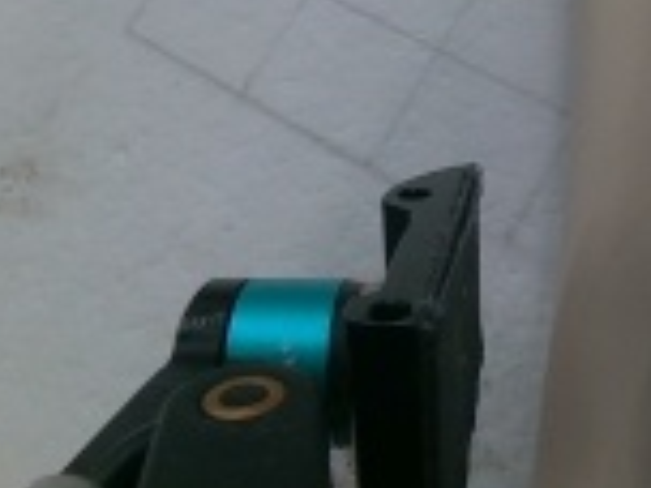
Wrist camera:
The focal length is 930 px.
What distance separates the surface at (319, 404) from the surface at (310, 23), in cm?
~8.7cm.
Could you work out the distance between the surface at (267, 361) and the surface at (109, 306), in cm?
~7.1cm.
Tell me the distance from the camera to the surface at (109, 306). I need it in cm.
~14.5cm.
